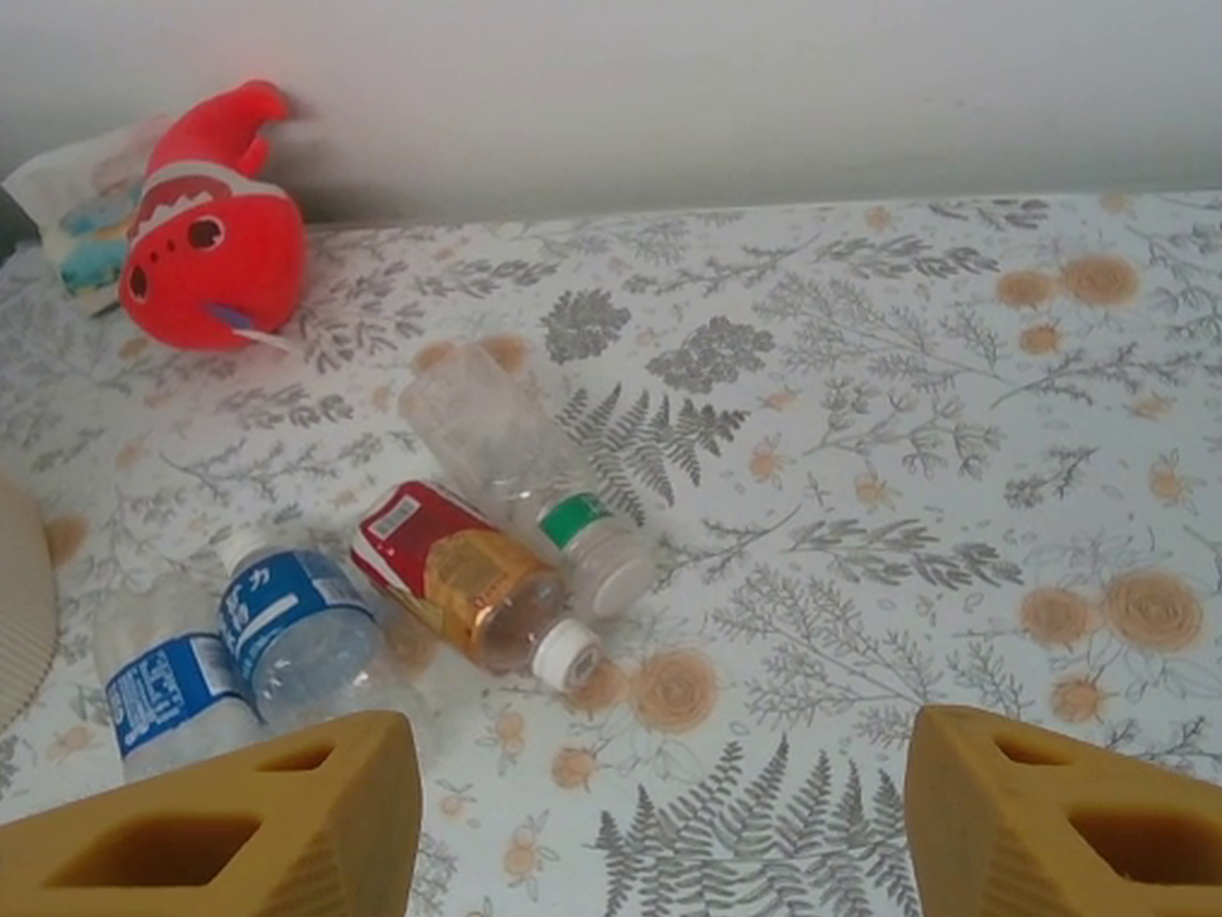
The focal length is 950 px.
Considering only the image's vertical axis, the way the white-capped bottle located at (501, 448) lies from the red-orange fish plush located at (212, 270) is down.
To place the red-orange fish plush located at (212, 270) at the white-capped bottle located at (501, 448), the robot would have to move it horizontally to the right in the image.
